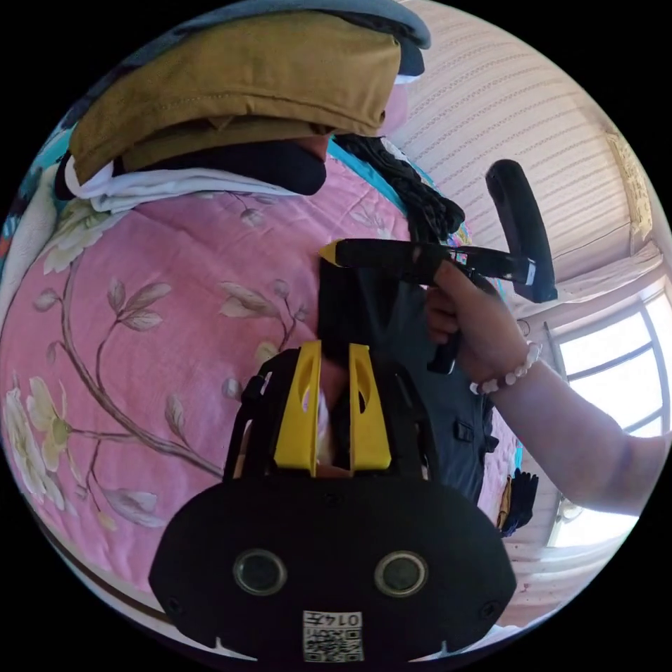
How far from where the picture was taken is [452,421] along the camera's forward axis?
31.9cm

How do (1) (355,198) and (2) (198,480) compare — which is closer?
(2) (198,480)

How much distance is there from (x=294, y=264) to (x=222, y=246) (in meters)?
0.08

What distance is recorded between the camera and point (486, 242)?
4.494 feet

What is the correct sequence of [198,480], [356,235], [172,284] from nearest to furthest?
1. [198,480]
2. [172,284]
3. [356,235]

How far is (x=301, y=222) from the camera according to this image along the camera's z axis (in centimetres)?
24.0

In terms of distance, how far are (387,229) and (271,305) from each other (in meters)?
0.32

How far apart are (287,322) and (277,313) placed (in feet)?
0.04

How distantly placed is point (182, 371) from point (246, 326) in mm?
65

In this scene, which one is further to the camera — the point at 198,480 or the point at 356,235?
the point at 356,235

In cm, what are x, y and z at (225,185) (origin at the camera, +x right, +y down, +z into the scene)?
(-13.2, -18.0, 17.5)

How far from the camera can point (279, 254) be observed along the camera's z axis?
0.20 m

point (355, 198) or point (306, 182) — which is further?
point (355, 198)

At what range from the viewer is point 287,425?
7.1 cm

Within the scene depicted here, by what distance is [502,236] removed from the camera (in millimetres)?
1251

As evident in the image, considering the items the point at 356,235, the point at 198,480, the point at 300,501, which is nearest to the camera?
the point at 300,501

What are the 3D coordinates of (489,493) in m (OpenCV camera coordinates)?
(0.478, 0.487, 0.378)

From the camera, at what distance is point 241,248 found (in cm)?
18.1

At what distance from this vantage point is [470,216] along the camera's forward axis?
4.140ft

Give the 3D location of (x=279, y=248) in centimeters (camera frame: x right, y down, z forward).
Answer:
(-6.4, -9.9, 20.7)

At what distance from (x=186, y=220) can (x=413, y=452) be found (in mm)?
267

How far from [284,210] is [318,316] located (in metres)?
0.16

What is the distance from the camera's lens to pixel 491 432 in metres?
0.42
